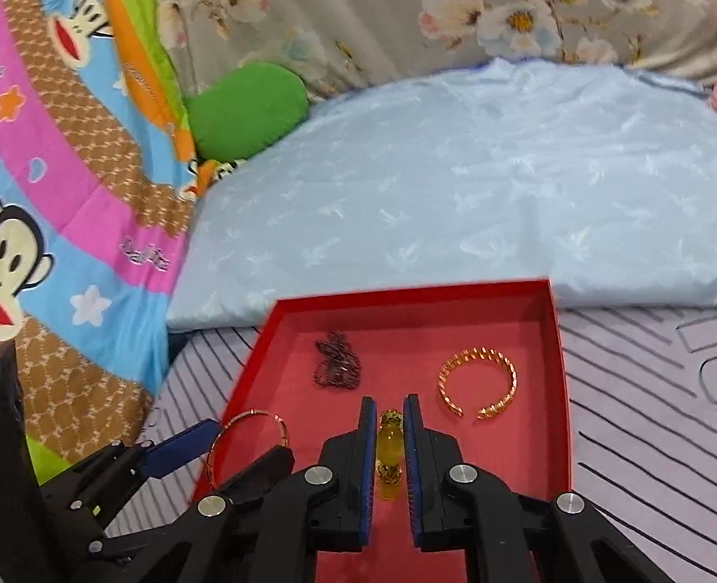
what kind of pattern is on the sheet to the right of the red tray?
it has dark lines running across it in stripes.
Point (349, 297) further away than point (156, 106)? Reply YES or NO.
NO
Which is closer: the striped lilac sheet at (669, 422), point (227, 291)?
the striped lilac sheet at (669, 422)
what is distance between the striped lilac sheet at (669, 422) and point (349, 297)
10.7 inches
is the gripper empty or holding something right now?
holding something yellow
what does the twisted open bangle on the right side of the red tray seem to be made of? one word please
metal
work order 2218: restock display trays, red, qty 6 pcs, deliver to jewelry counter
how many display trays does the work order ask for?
it asks for 6 pcs.
